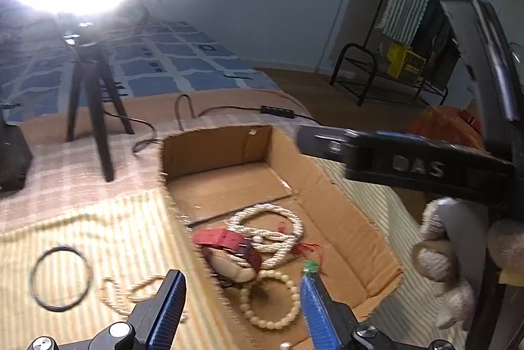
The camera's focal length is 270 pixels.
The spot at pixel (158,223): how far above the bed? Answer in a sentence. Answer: Its height is 0 mm.
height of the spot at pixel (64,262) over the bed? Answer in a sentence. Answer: It's 0 mm up.
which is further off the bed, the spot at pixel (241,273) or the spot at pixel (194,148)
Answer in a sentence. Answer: The spot at pixel (194,148) is higher.
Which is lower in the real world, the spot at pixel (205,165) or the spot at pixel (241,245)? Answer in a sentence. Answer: It's the spot at pixel (205,165).
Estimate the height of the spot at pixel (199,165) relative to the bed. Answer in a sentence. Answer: Its height is 19 mm.
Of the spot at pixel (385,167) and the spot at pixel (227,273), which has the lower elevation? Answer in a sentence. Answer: The spot at pixel (227,273) is lower.
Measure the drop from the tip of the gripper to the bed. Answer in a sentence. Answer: The tips are 123 mm up.
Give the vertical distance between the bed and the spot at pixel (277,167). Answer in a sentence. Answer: Its height is 20 mm.
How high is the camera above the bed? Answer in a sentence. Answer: It's 239 mm up.
